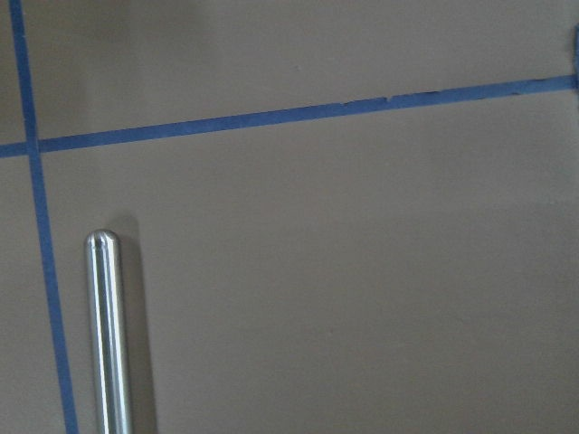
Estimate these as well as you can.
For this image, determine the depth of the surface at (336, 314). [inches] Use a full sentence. Relative to the camera, the surface at (336, 314) sits at a depth of 11.9 in.
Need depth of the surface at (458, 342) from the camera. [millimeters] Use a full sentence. The distance from the camera to the surface at (458, 342) is 297 mm.
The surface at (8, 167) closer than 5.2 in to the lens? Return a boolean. false
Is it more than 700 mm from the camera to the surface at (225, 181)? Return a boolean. false
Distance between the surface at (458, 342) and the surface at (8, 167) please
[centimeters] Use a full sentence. A string stretched from the surface at (458, 342) to the surface at (8, 167) would measure 35.5 cm.
